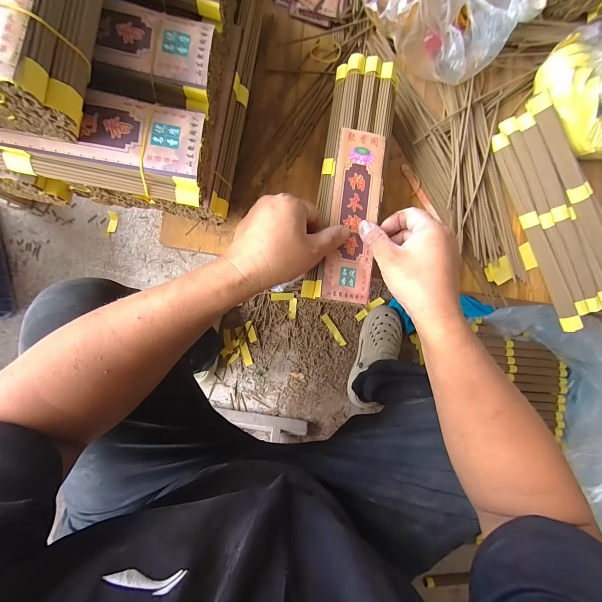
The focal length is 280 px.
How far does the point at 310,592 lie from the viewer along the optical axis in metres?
0.204

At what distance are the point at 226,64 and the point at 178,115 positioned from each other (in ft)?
0.377

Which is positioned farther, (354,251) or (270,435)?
(270,435)

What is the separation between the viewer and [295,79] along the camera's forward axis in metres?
0.392

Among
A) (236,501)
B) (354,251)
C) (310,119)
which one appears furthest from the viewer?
(310,119)

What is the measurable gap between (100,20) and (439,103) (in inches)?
16.68

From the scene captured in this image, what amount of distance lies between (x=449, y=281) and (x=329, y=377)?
591 millimetres

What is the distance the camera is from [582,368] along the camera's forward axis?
65.6 centimetres

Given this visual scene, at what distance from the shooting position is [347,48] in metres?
0.404

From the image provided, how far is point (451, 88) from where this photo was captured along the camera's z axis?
41.0cm

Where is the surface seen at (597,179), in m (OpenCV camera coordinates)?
(0.493, -0.201, 0.457)

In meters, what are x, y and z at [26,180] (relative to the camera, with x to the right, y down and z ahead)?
(-0.270, -0.119, 0.271)

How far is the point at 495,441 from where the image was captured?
26.4cm

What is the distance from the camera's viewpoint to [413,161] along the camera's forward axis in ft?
1.333

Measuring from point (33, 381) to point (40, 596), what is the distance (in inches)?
5.13

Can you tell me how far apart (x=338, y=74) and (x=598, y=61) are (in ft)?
1.238

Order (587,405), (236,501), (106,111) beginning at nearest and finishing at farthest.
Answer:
(106,111) → (236,501) → (587,405)

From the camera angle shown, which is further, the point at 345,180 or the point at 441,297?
the point at 345,180

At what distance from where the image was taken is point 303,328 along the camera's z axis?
80.2 centimetres

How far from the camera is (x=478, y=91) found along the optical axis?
412 millimetres

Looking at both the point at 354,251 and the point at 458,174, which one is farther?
the point at 458,174

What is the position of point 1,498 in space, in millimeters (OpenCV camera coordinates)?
(-180, 119, 165)

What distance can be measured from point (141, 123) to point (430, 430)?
1.561 ft
